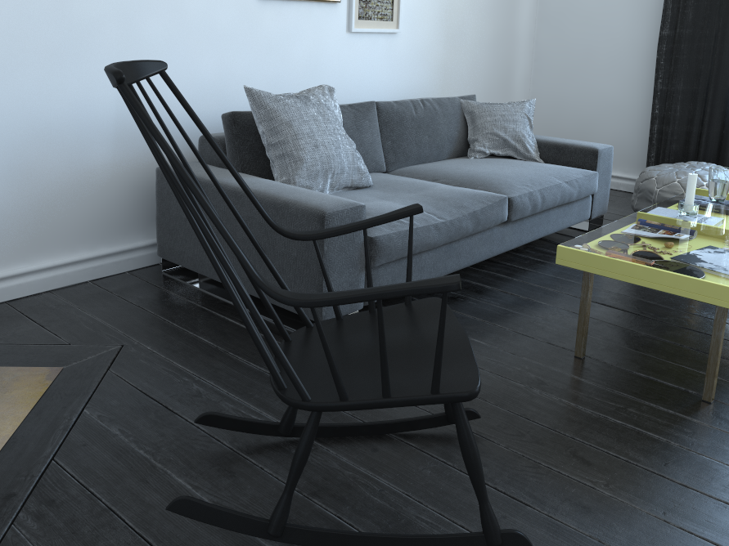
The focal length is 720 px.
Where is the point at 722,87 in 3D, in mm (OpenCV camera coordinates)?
(2275, -1180, 4479)

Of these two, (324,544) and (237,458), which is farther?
(237,458)

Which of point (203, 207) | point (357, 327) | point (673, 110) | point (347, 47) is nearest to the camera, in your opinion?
point (203, 207)

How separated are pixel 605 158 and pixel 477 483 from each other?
2.91 meters

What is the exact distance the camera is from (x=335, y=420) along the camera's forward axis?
211 centimetres

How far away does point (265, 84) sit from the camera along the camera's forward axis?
3.54 meters

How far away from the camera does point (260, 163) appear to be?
3089 millimetres

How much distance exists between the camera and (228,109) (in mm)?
3411

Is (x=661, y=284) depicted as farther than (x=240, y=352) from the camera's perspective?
No

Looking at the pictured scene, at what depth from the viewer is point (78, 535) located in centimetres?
163

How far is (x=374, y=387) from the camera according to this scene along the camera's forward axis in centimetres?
154

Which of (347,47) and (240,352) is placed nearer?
(240,352)

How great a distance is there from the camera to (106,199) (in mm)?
3063

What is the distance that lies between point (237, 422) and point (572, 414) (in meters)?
0.97

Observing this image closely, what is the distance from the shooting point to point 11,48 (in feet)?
8.53

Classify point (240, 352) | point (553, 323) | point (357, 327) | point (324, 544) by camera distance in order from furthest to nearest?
point (553, 323) > point (240, 352) > point (357, 327) > point (324, 544)

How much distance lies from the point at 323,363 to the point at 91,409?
2.75 feet

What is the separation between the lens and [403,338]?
174 centimetres

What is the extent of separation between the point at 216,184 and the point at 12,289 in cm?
156

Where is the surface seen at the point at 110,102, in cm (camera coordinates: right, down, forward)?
(-106, -71, 295)

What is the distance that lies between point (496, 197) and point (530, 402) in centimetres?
123

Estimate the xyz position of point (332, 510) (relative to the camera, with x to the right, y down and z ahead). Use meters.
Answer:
(-0.07, 0.54, 1.74)

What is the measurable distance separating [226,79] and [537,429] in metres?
2.17
